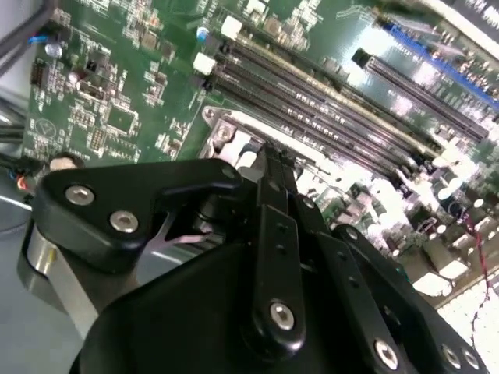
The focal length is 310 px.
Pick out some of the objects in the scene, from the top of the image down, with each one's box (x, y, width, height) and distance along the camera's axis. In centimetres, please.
1. black cable: [0, 0, 57, 57], 13.2 cm
2. green computer motherboard: [23, 0, 476, 191], 17.4 cm
3. black cable: [0, 125, 24, 8], 20.2 cm
4. red wire: [17, 176, 10, 14], 18.7 cm
5. red wire: [465, 215, 25, 133], 20.2 cm

